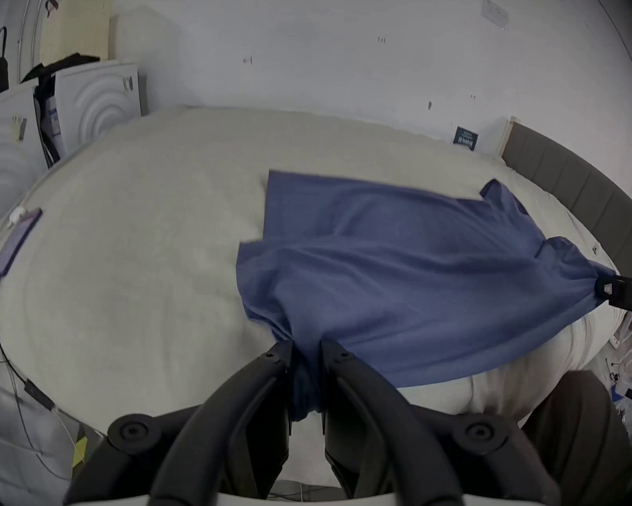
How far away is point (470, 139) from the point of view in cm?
107.3

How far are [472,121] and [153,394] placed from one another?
164.6 centimetres

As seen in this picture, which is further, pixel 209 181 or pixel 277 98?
pixel 277 98

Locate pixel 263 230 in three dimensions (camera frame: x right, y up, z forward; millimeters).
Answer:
(-59, 25, 246)

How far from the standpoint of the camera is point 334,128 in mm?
672

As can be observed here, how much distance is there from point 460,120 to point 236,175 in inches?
53.52

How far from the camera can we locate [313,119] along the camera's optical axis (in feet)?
2.507

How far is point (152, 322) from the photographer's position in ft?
0.492

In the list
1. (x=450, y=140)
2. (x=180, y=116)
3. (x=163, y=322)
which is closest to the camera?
(x=163, y=322)

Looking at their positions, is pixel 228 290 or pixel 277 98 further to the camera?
pixel 277 98

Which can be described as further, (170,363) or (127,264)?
(127,264)

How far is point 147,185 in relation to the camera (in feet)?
0.946

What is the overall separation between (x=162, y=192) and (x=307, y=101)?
99.6 cm

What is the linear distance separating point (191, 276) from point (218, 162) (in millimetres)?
261

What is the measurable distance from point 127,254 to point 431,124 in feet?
4.653

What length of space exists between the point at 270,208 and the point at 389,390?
240 mm

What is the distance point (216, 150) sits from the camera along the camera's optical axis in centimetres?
40.5

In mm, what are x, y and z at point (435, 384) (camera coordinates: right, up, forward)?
(106, -117, 161)

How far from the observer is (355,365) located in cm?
8.3

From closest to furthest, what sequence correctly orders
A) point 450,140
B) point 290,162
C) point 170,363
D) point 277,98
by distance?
point 170,363 → point 290,162 → point 277,98 → point 450,140

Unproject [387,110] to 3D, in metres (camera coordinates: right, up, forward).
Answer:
(0.388, 0.752, 1.006)

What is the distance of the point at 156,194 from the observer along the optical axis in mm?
271

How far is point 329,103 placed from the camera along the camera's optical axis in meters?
0.990
